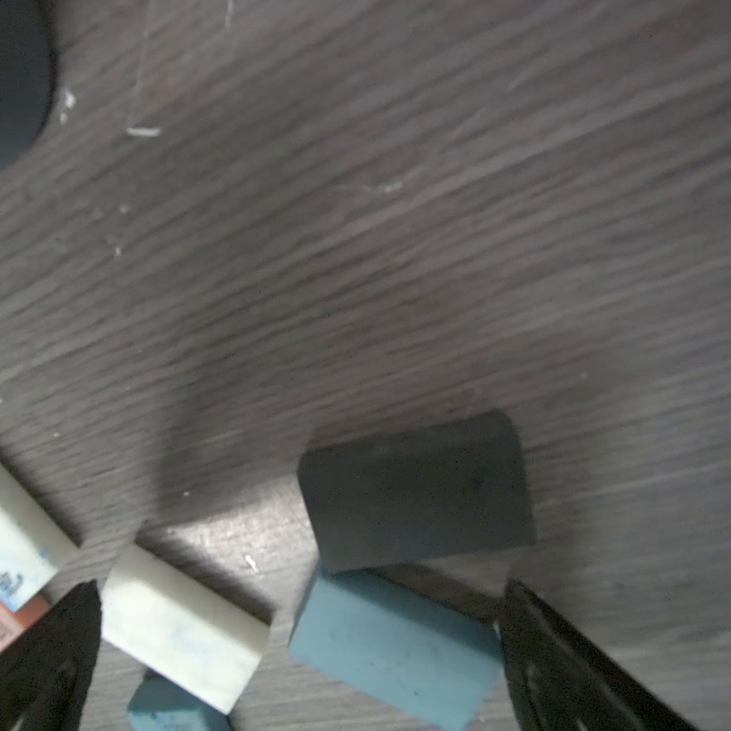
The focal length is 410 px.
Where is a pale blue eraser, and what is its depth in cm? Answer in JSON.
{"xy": [389, 646], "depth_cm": 9.5}
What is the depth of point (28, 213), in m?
0.10
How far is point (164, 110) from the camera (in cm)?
8.3
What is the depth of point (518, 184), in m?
0.07
